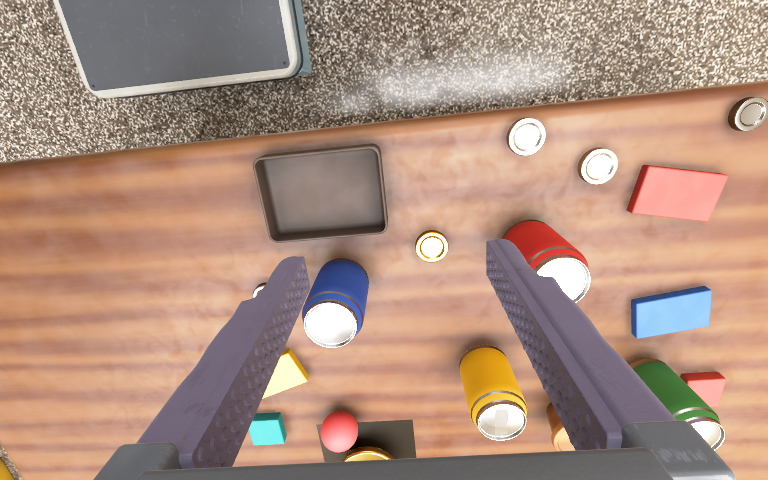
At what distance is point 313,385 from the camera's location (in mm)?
546

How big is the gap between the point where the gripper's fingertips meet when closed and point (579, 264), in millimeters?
255

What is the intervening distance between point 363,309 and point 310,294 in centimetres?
5.9

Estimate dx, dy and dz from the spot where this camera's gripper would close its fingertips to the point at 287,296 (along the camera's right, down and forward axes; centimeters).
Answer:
(-4.2, 1.0, -2.8)

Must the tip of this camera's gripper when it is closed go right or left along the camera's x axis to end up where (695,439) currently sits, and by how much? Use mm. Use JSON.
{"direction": "right", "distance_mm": 49}

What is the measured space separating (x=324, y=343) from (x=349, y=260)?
0.108 m

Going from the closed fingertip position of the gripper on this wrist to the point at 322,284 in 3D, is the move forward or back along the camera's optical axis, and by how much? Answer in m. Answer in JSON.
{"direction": "forward", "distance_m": 0.229}

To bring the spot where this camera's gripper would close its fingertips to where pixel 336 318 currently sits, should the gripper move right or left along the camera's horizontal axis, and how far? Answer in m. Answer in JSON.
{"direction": "left", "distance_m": 0.054}

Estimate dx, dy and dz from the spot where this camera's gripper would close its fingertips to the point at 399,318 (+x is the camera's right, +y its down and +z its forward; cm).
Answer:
(1.6, 9.5, 33.2)

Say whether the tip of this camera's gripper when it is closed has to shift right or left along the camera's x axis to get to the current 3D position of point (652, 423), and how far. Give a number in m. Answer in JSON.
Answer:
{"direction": "right", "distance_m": 0.044}

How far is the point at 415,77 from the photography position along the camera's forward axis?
43.52 inches

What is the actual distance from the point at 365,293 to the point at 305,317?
78 mm

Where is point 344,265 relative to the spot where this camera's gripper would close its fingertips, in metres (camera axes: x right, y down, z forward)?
(-0.052, 0.019, 0.270)

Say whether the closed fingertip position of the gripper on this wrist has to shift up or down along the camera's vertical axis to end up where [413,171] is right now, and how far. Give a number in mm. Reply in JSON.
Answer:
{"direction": "up", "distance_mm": 91}

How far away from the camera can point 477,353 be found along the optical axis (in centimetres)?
48.4

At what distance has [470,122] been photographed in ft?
1.339

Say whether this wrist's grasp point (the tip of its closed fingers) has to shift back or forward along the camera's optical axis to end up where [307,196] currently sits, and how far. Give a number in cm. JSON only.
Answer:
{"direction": "forward", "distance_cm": 27.2}

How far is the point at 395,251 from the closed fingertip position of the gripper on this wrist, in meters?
0.297

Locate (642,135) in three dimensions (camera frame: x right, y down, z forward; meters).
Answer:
(0.284, -0.115, 0.406)

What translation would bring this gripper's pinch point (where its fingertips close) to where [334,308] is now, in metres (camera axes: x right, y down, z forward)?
(-0.055, 0.058, 0.206)
